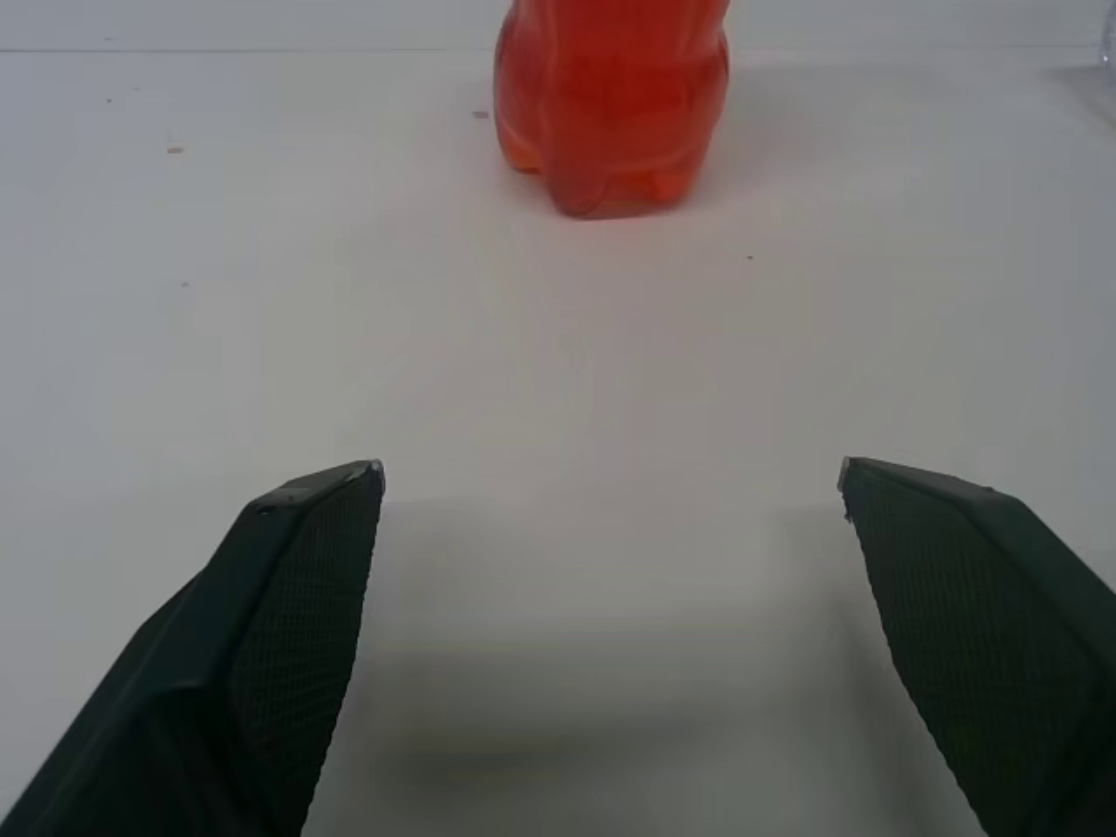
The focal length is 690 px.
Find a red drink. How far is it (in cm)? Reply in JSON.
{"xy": [612, 96], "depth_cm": 16.2}
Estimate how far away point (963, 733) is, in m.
0.073
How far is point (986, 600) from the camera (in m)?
0.070
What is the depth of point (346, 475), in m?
0.091
